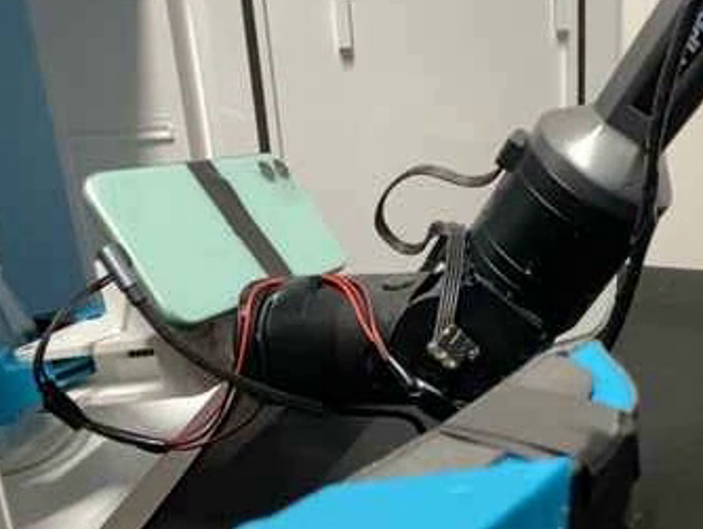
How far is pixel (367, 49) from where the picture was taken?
0.575 m
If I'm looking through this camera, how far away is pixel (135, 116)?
0.567 m
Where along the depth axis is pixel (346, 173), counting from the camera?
0.597 m
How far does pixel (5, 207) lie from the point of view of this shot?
0.555 m
